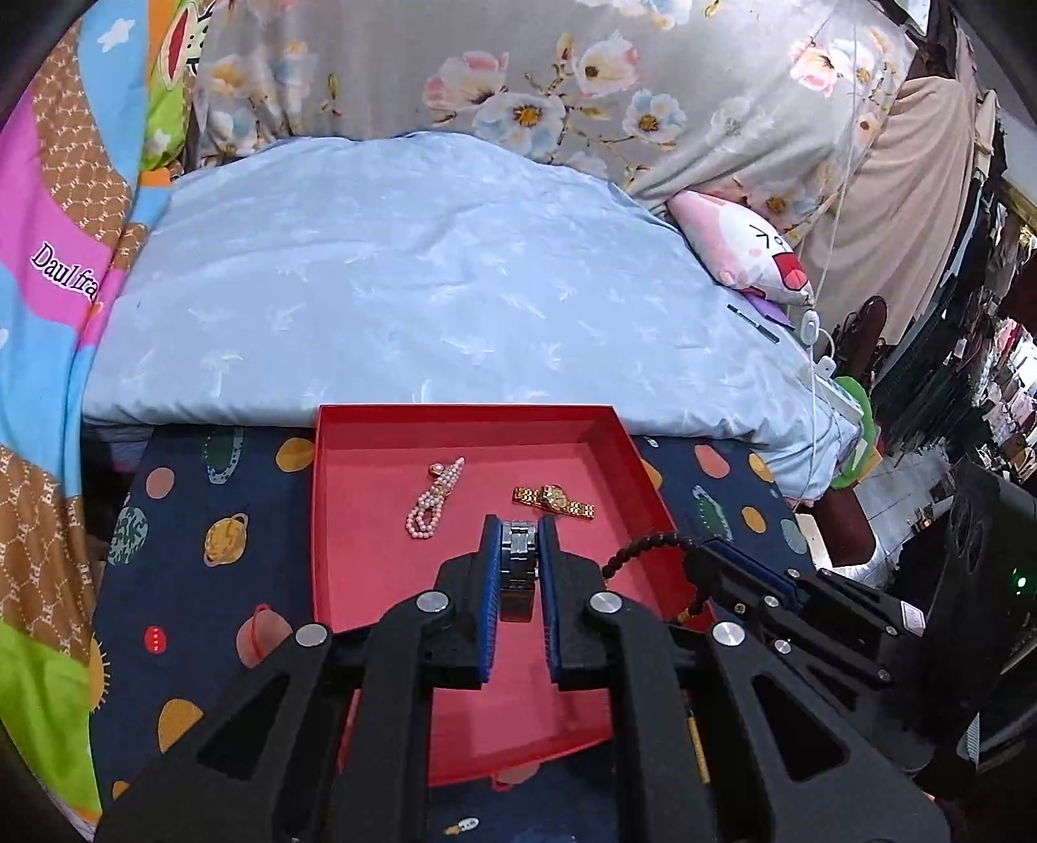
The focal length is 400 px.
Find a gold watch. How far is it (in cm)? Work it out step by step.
Position in the image: (555, 501)
Opposite edges: (514, 487), (594, 510)
Span in the image = sqrt((594 - 514)^2 + (510 - 487)^2) = 83 px
Physical span ≈ 6.7 cm
Distance from the camera = focal length * physical span / span in the image = 400 * 6.7 / 83 = 32.3 cm
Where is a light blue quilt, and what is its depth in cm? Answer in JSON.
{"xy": [422, 278], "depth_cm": 41.3}
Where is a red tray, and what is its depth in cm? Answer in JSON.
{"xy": [453, 415], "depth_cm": 29.3}
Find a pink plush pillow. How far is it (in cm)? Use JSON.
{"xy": [745, 246], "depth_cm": 77.2}
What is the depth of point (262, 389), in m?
0.26
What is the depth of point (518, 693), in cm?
20.6
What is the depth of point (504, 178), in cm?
76.3
